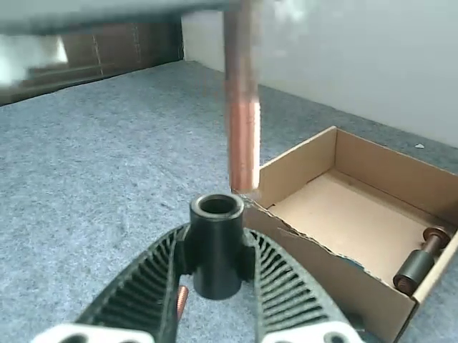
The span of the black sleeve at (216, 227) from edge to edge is 2cm.
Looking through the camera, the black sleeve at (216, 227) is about 10cm away.
